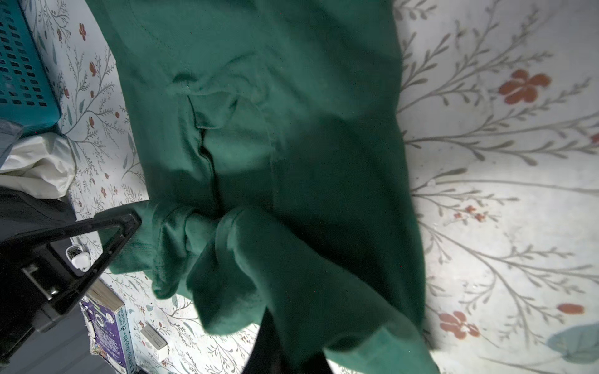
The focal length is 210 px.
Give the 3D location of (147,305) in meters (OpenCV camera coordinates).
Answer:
(-0.249, 0.202, 0.367)

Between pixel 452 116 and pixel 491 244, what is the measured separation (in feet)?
0.218

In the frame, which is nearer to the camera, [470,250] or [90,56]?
[470,250]

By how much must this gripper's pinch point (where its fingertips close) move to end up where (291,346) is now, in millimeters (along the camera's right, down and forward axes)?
(2, -3, -30)

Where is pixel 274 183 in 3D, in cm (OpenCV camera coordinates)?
(-1.1, 0.0, 14.5)

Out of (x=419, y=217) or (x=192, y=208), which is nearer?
(x=419, y=217)

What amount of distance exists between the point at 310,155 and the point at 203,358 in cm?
34.1

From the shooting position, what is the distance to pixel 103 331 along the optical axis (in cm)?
45.4

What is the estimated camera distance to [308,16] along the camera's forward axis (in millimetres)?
107

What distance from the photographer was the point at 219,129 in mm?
170

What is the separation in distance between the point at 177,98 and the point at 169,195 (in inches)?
3.65

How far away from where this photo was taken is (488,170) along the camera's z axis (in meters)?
0.104

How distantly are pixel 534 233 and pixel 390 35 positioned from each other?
11.5 centimetres

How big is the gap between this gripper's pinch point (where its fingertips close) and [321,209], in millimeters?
57

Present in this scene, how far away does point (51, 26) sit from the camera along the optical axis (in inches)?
11.45

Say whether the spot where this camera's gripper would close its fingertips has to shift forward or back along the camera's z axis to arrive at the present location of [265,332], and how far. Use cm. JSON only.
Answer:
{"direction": "back", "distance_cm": 2.5}

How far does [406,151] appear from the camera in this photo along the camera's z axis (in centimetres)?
11.9

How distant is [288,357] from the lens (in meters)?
0.061

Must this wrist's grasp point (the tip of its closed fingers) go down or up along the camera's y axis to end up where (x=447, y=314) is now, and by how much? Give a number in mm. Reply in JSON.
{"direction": "down", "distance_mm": 26}

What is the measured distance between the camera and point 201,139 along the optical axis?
0.591 feet

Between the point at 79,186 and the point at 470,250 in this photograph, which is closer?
the point at 470,250

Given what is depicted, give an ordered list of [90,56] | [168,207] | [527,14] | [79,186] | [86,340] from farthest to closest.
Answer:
[86,340]
[79,186]
[90,56]
[168,207]
[527,14]

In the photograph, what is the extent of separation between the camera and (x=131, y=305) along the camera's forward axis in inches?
16.03

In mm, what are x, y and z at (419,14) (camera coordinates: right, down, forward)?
(64, -77, 103)

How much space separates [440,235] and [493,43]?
0.091 m

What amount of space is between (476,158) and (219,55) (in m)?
0.159

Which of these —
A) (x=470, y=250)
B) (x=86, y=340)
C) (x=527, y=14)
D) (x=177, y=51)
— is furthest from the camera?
(x=86, y=340)
